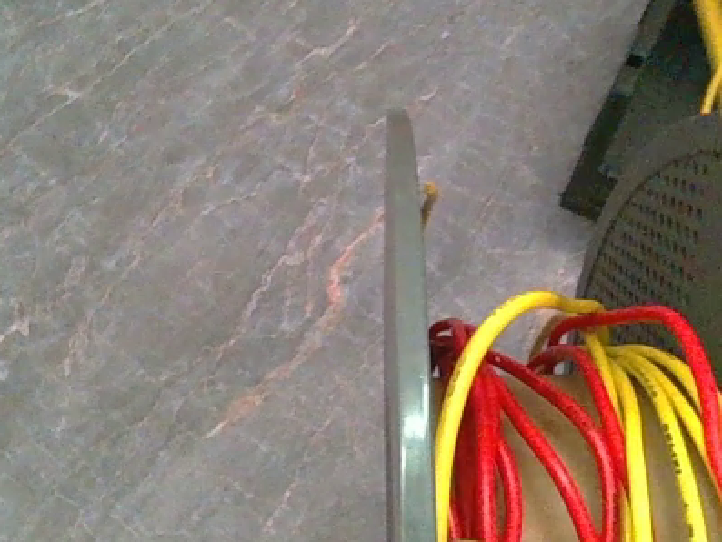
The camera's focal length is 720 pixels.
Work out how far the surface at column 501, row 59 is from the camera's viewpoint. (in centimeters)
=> 42.6cm from the camera.
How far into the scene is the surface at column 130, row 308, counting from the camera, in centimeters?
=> 38.8cm or so.
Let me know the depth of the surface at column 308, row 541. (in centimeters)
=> Looks like 34.6cm.
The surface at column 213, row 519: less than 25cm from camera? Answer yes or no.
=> No
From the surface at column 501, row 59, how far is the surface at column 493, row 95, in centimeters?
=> ~2.5cm
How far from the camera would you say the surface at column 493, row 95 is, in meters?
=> Around 0.418m.
